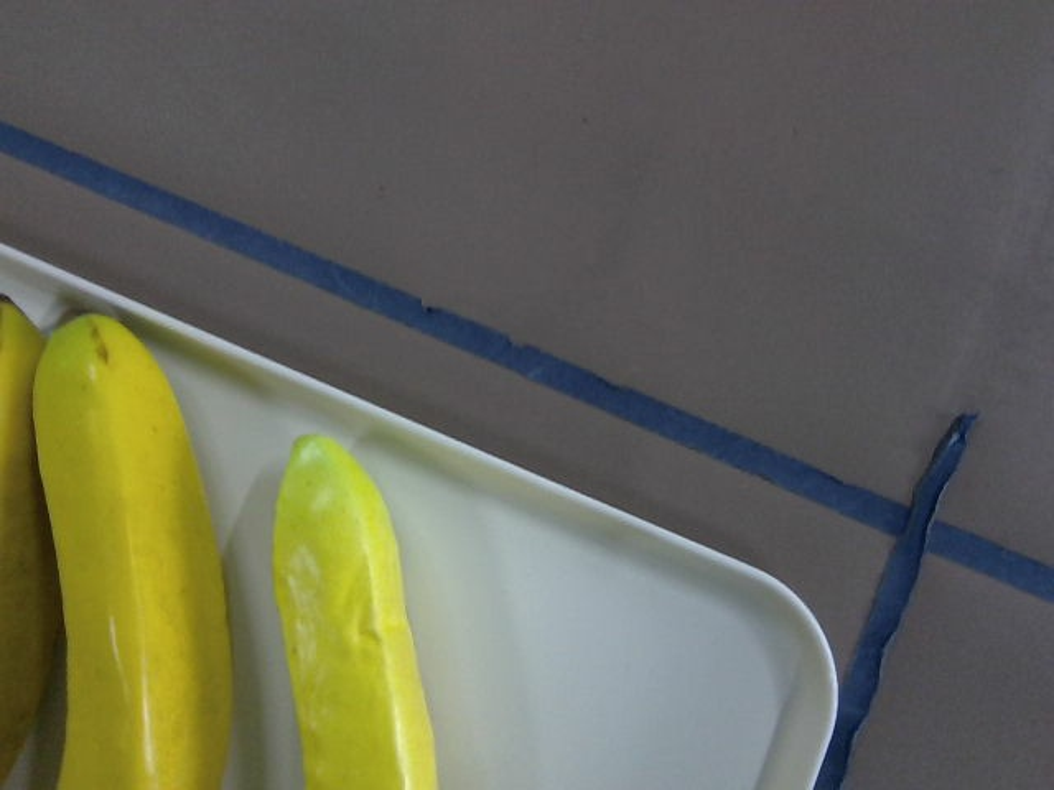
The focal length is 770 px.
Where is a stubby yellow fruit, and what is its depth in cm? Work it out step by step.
Location: (30, 618)
Endpoints: (30, 321), (30, 729)
Size in the image = 729 - 321 = 408 px
Real size ≈ 11.5 cm
Depth = focal length × real size / size in the image = 770 × 11.5 / 408 = 21.7 cm
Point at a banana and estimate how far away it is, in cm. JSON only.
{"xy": [140, 575], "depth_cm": 19.1}
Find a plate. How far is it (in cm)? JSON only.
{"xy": [605, 654], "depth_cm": 22.6}
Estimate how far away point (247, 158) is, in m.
0.257
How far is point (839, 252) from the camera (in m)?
0.244
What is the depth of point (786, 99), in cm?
25.3
